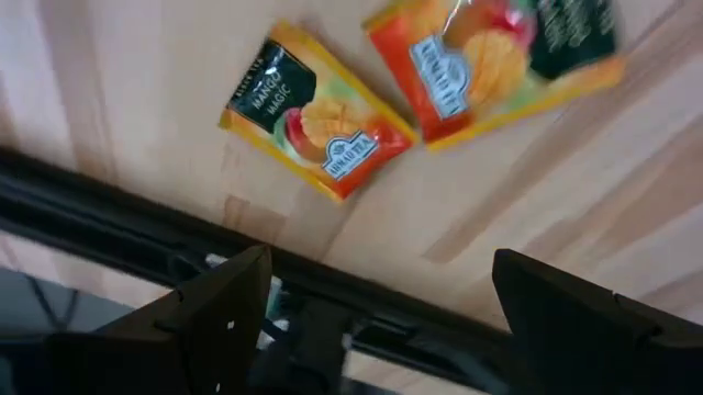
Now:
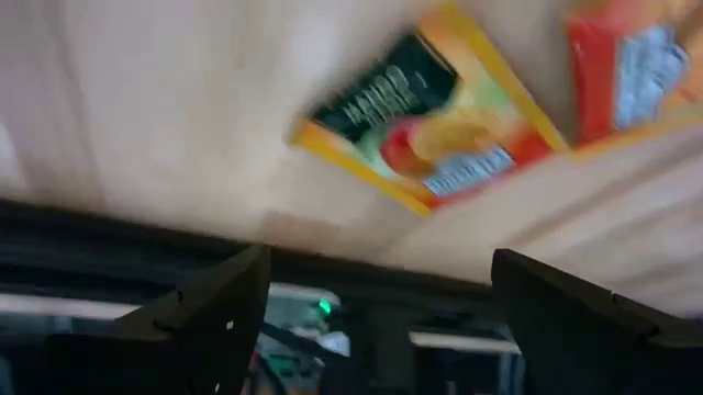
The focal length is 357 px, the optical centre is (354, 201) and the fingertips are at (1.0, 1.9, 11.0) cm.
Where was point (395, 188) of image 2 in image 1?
[309, 174]
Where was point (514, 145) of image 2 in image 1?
[375, 133]
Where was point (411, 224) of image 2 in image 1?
[338, 219]
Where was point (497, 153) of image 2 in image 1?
[365, 140]
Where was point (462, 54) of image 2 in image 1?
[311, 58]
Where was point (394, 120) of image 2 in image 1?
[284, 109]
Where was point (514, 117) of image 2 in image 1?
[367, 109]
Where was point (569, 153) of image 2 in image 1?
[424, 143]
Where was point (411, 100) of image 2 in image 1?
[291, 94]
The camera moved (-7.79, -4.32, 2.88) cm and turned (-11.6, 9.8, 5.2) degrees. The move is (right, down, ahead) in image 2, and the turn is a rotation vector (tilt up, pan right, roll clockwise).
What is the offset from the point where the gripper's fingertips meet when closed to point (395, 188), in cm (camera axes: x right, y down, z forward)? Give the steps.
In image 1: (309, 174)
Lens distortion: small
Corrected for the turn = (309, 174) rotated by (11.6, -9.8, -5.2) degrees = (236, 104)
Disparity in x = 236 - 395 = -159 px
Pixels from centre = 236 - 354 = -118 px
Depth = (focal length * move right - pixels from centre * move ahead) / disparity = (357 * (-7.79) - (-118) * 2.88) / (-159) = (-2781.03 - (-339.84)) / (-159) = -2441.19 / (-159) = 15.4 cm
Right of the camera = (x - centre x) * depth / focal length = (395 - 354) * 15.4 / 357 = 1.8 cm
Down from the camera = (y - centre y) * depth / focal length = (188 - 201) * 15.4 / 357 = -0.6 cm
From the fingertips = (right, down, depth) - fingertips = (1.8, -0.6, 15.4) - (1.0, 1.9, 11.0) = (0.8, -2.5, 4.4) cm
Would closing now pinch that exact spot? no
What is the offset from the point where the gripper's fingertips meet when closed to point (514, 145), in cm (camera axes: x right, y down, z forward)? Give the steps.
In image 1: (375, 133)
Lens distortion: small
Corrected for the turn = (375, 133) rotated by (11.6, -9.8, -5.2) degrees = (303, 54)
Disparity in x = 303 - 514 = -211 px
Pixels from centre = 303 - 354 = -51 px
Depth = (focal length * move right - pixels from centre * move ahead) / disparity = (357 * (-7.79) - (-51) * 2.88) / (-211) = (-2781.03 - (-146.88)) / (-211) = -2634.15 / (-211) = 12.5 cm
Right of the camera = (x - centre x) * depth / focal length = (514 - 354) * 12.5 / 357 = 5.6 cm
Down from the camera = (y - centre y) * depth / focal length = (145 - 201) * 12.5 / 357 = -2.0 cm
From the fingertips = (right, down, depth) - fingertips = (5.6, -2.0, 12.5) - (1.0, 1.9, 11.0) = (4.6, -3.9, 1.5) cm
Would closing now pinch that exact spot? no
